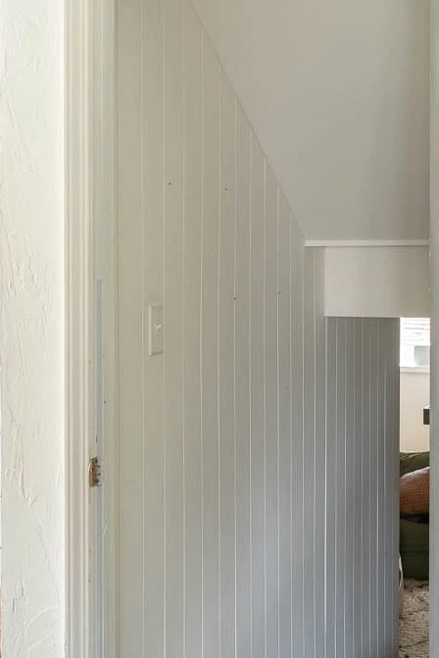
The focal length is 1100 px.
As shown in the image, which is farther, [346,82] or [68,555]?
[346,82]

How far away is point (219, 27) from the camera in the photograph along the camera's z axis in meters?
2.88

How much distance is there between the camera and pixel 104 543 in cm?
230

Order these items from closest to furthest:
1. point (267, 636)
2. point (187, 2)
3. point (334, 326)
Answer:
point (187, 2) → point (267, 636) → point (334, 326)

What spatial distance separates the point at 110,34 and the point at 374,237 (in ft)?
5.12

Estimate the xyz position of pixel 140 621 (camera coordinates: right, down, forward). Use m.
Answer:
(-0.18, 0.67, 2.51)

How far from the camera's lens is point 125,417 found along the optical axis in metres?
2.43

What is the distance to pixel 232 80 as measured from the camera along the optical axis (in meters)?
3.06

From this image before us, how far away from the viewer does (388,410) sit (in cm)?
468

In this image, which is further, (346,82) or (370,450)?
(370,450)

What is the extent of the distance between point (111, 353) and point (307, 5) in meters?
1.07

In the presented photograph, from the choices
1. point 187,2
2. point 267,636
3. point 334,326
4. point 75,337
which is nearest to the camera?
point 75,337

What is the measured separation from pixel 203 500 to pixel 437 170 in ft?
3.99

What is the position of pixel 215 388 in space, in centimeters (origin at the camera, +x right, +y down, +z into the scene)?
(-1, 16, 296)

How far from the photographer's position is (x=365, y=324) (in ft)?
13.9

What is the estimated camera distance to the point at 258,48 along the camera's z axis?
2.93 meters

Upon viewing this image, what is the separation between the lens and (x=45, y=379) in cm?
227

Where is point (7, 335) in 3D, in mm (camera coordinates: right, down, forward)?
(-445, 14, 2295)

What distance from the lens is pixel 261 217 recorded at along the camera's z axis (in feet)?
10.7

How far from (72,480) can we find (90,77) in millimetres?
815

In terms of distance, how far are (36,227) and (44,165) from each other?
129 millimetres

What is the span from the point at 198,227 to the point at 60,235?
656 millimetres

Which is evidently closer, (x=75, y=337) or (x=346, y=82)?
(x=75, y=337)
